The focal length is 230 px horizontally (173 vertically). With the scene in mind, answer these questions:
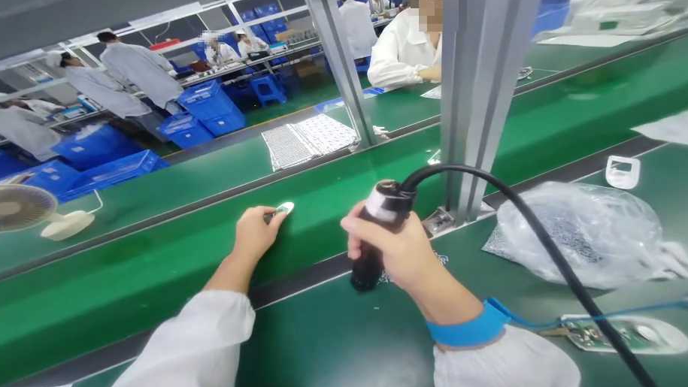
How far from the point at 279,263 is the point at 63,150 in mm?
5004

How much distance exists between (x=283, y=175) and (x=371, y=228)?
47.2 centimetres

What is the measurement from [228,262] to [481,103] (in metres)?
0.419

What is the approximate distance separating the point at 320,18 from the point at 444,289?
1.713 feet

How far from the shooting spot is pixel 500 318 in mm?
218

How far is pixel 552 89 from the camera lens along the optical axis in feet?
4.690

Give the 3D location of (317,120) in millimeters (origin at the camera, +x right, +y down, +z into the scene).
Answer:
(-99, -360, 826)

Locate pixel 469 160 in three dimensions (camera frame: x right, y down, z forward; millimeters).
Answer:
(130, -45, 239)

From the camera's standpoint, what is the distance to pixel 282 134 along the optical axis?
0.804m

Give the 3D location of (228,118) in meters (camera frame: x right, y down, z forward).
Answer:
(-1.591, -1.371, 3.018)

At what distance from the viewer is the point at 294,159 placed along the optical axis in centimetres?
65.4

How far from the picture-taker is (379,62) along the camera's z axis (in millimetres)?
772

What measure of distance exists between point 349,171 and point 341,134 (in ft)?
0.664

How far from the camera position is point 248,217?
0.445 m

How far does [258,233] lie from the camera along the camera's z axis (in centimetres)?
42.1

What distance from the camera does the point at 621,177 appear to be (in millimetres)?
386

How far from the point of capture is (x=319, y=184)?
1.899 ft
